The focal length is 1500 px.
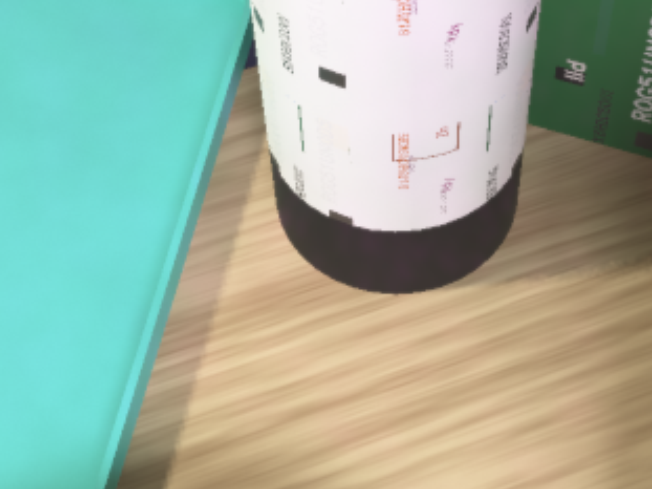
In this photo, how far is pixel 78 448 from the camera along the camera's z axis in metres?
0.492

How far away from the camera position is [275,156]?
0.499 meters

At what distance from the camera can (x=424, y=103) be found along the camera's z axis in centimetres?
43.3

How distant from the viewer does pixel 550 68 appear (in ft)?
1.732

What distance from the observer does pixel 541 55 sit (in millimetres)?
524

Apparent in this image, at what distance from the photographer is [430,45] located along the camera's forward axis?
16.23 inches

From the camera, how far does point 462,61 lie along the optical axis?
1.387 ft

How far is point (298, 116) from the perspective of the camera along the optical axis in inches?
18.00
